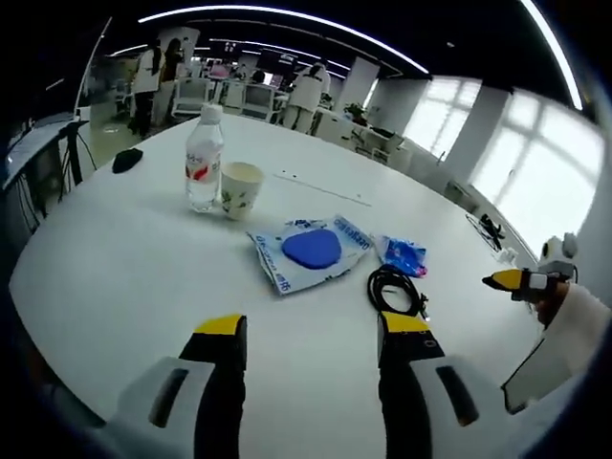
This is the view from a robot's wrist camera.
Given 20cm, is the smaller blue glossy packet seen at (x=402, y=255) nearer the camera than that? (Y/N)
N
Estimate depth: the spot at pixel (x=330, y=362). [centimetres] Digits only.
19.9
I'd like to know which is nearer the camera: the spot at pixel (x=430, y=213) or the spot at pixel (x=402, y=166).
spot at pixel (x=430, y=213)
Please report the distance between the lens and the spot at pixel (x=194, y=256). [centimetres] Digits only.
24.3
